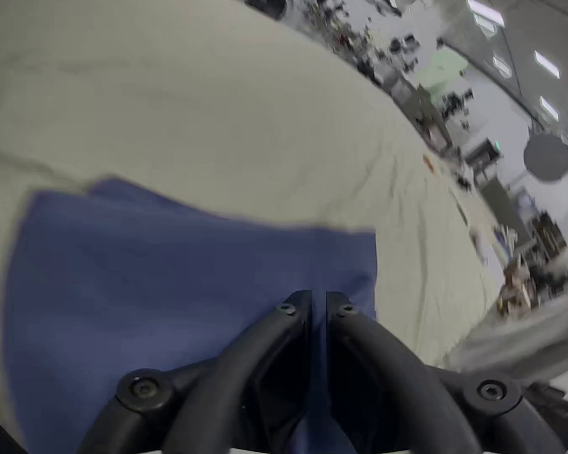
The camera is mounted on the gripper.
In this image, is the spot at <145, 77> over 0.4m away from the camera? No
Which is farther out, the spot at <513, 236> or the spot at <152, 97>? The spot at <513, 236>
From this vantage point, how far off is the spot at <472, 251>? Approximately 0.511m
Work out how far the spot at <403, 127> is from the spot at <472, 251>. Approximately 0.585m
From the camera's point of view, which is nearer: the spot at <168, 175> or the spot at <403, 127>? The spot at <168, 175>
